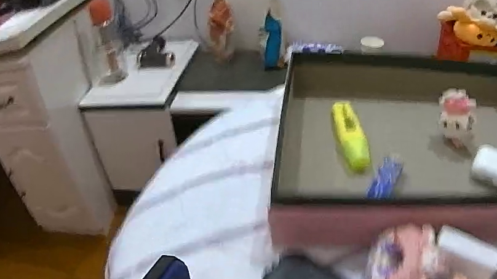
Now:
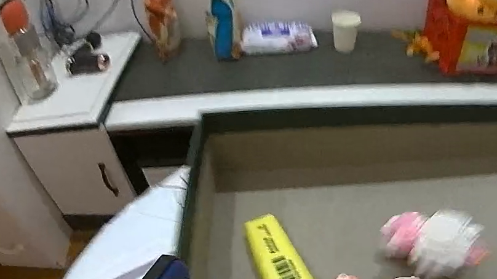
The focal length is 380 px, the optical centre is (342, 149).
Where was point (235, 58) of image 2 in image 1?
[280, 67]
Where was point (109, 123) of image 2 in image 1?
[173, 107]
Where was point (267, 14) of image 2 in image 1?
[307, 37]
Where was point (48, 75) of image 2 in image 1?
[121, 65]
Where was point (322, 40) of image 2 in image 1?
hidden
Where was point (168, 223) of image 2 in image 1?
[264, 111]
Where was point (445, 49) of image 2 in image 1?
hidden
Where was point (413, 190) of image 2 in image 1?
[405, 106]
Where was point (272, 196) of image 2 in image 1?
[325, 102]
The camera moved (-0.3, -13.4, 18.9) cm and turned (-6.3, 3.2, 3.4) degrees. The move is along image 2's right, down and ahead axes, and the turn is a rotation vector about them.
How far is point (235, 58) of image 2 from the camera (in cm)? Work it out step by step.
Same point in image 1: (280, 67)
Lens distortion: too large to triangulate
Depth by eye ~ 91.9 cm
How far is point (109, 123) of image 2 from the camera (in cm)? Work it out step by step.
Same point in image 1: (173, 107)
Lens distortion: too large to triangulate
Depth by eye ~ 73.3 cm
